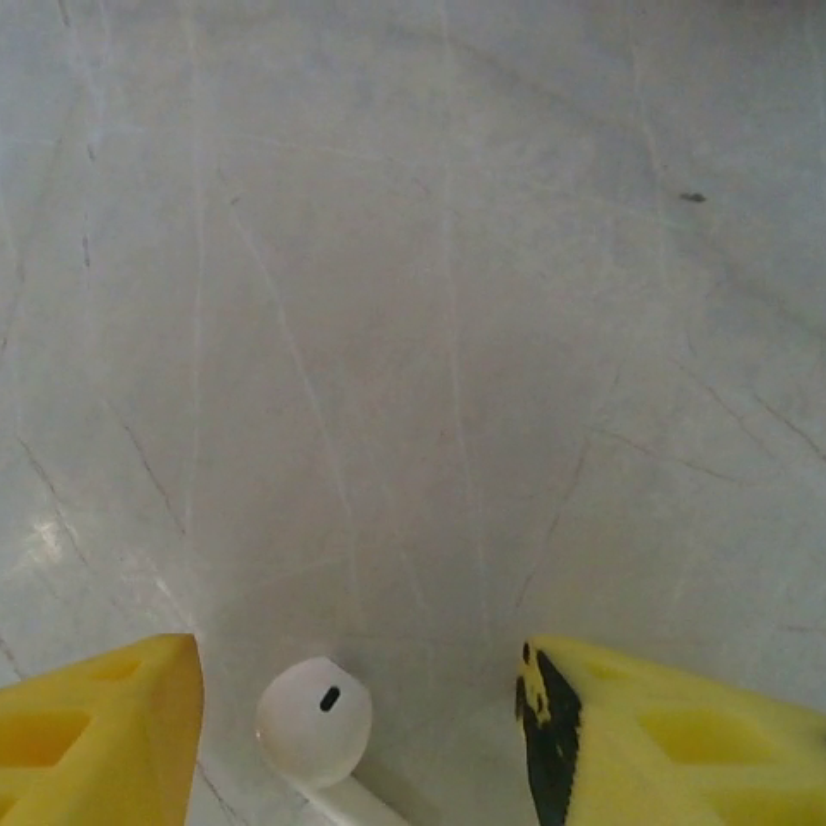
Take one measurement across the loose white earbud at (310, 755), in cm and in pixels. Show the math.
Actual span ≈ 1.4 cm
Endpoints: (273, 767), (368, 738)
Apparent span = sqrt((368 - 273)^2 + (767 - 738)^2) = 99 px
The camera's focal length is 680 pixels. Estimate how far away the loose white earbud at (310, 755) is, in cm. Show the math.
Depth = focal length * actual span / apparent span = 680 * 1.4 / 99 = 9.6 cm
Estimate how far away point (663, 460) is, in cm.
8.9
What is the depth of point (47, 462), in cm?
10.9
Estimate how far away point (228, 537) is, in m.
0.103
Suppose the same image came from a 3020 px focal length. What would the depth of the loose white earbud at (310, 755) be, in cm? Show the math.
Depth = focal length * actual span / apparent span = 3020 * 1.4 / 99 = 42.7 cm
